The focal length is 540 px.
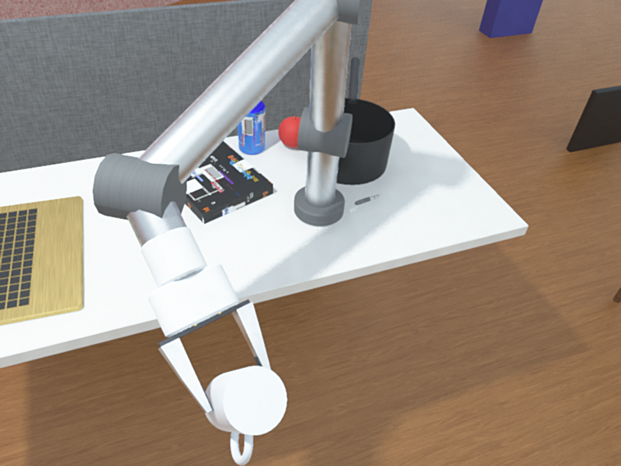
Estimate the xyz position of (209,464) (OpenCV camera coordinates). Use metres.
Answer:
(-0.290, 0.669, 1.549)

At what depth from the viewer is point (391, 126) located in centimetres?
126.2

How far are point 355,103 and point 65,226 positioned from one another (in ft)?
2.348

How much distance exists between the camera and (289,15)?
2.529ft

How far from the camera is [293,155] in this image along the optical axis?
1318 millimetres

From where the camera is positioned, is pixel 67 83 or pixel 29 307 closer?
pixel 29 307

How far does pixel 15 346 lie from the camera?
88.2 centimetres

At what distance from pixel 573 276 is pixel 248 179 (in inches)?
62.48

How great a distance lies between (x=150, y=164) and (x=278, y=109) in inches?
45.08

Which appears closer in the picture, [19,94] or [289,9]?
[289,9]

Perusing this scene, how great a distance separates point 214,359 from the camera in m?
1.805

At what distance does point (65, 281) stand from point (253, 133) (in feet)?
1.755

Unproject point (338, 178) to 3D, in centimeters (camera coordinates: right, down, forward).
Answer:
(6.3, -12.6, 123.5)

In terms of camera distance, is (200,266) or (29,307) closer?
(200,266)

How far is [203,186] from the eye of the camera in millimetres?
1165

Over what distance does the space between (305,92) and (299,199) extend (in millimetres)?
735

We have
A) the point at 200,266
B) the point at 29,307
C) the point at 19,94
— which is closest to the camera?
the point at 200,266

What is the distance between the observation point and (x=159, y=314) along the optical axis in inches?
25.71

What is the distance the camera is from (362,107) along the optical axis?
131.7cm

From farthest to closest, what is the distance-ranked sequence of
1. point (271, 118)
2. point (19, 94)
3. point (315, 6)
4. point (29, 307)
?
point (271, 118), point (19, 94), point (29, 307), point (315, 6)

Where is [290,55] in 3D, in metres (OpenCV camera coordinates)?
(-0.028, -0.253, 0.765)

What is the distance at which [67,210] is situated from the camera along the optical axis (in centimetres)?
111.0

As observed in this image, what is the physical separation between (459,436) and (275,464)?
568 millimetres
